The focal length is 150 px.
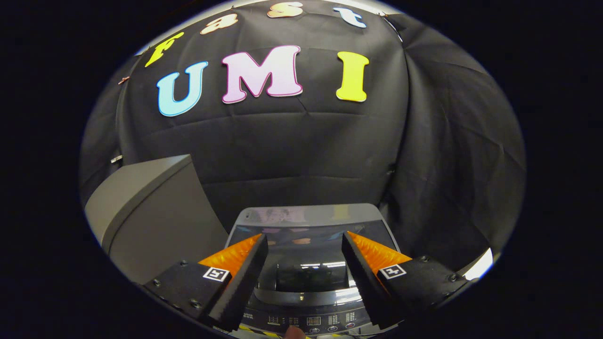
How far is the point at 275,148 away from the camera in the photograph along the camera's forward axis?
69.9 cm

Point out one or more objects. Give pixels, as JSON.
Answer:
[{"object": "grey top-loading washing machine", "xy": [308, 214]}, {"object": "bright strip", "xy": [480, 266]}, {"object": "control panel", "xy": [306, 321]}, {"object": "tall grey cabinet-like box", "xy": [150, 212]}]

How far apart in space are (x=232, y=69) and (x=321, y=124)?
20.74 inches

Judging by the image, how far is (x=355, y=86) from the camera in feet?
1.86

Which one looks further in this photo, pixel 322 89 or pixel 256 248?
pixel 322 89

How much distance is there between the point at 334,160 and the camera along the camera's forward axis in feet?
2.49

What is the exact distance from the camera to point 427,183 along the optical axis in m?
0.59

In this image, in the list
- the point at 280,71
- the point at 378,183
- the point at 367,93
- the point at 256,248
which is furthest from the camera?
the point at 378,183

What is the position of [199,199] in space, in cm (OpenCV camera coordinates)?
(-20.0, 5.0, 23.9)

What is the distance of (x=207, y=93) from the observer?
50.9 cm

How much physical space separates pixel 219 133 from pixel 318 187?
600 millimetres

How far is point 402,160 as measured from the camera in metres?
0.75

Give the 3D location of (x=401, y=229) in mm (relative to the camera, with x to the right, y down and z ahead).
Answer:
(600, 379, 774)

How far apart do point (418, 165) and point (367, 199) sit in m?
0.41

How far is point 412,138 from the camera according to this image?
2.118 ft

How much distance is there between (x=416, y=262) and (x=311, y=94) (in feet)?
2.31

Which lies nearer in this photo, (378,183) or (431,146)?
(431,146)

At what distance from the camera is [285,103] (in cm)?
59.8
